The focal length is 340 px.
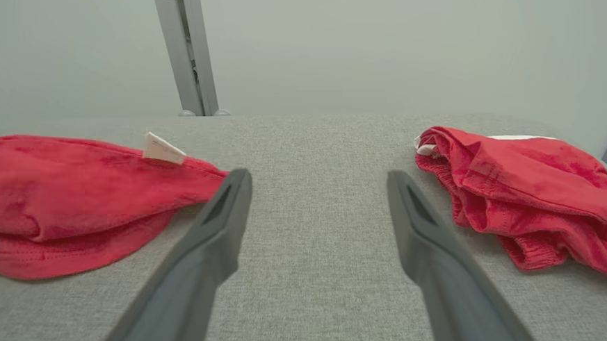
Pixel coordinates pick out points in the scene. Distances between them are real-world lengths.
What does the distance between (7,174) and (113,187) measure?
2.40 inches

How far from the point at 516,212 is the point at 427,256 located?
17.1cm

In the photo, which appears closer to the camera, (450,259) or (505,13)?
(450,259)

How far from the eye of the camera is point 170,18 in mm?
627

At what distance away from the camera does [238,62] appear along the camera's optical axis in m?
0.68

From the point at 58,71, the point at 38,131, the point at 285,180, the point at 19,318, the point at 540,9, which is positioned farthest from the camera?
the point at 58,71

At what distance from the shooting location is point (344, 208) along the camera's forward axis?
0.27 metres

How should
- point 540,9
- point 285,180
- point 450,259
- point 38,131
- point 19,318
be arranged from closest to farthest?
point 450,259
point 19,318
point 285,180
point 38,131
point 540,9

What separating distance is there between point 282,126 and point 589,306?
0.31m

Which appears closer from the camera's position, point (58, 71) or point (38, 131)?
point (38, 131)

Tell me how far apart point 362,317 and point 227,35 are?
0.59 meters

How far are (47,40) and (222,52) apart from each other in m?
0.34

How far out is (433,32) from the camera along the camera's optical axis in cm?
65.0

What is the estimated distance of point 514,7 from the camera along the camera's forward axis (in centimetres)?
62.4

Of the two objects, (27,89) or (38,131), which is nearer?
(38,131)

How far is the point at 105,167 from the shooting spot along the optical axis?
0.23 metres

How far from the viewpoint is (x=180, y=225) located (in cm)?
25.5

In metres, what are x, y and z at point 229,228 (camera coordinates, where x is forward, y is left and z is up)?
(0.085, 0.018, -0.014)

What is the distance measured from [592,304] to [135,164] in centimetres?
30.2

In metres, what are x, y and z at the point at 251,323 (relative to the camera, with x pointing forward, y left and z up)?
(0.197, 0.029, -0.086)

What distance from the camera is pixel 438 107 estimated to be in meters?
0.74

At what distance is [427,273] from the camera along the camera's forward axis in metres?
0.08

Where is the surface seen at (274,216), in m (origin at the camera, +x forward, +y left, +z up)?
(0.264, 0.023, -0.035)
